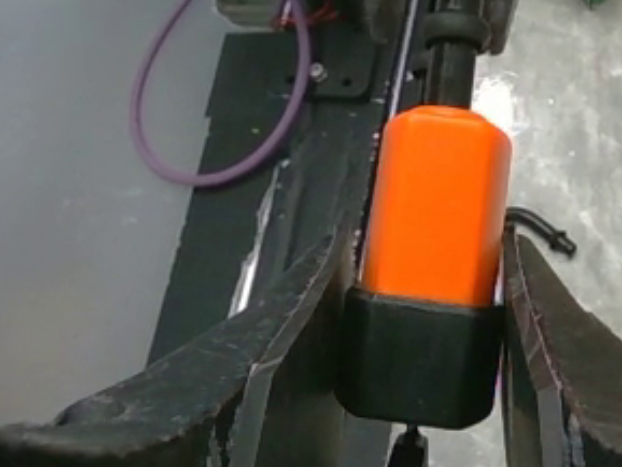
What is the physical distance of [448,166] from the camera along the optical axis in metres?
0.114

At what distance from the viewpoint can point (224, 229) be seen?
0.553m

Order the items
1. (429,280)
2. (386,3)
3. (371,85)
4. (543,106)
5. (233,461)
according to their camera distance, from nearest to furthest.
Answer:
1. (233,461)
2. (429,280)
3. (386,3)
4. (543,106)
5. (371,85)

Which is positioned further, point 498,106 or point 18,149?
point 18,149

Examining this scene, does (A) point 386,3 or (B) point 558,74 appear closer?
(A) point 386,3

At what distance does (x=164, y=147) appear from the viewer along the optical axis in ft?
1.940

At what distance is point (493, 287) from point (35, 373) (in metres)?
0.496

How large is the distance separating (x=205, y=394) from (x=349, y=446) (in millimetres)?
419

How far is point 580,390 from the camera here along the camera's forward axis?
0.259 ft

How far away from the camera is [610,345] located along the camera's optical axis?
0.091m

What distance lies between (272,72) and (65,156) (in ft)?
0.515

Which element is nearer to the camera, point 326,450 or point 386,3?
point 326,450

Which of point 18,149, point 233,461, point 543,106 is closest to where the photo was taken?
point 233,461

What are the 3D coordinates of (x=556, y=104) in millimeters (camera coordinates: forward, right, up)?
(504, 151, 79)

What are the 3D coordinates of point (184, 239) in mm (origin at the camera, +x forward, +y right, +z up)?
(561, -78, -3)

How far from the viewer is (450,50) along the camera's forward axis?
0.127m

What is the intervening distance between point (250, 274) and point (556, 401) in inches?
18.25

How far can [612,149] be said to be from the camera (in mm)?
482

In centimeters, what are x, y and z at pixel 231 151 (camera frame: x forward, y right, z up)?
(57.0, -5.1, 5.4)

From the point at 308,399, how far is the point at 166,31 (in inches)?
21.88

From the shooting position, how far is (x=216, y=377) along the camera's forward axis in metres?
0.089

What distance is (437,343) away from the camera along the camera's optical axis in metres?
0.110

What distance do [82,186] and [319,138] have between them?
168 mm
